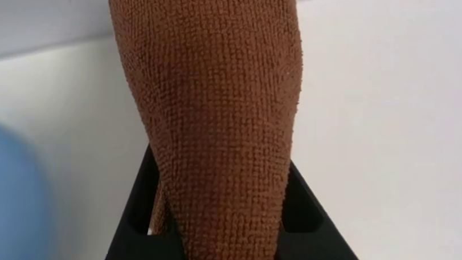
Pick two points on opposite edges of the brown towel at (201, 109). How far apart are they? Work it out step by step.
Real size ≈ 3.6 cm
Edge pixels: (139, 113), (298, 103)
Apparent size = √((298 − 139)² + (113 − 103)²) = 159 px
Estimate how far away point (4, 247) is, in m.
0.298
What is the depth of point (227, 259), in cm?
7.2
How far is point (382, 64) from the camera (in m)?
0.299
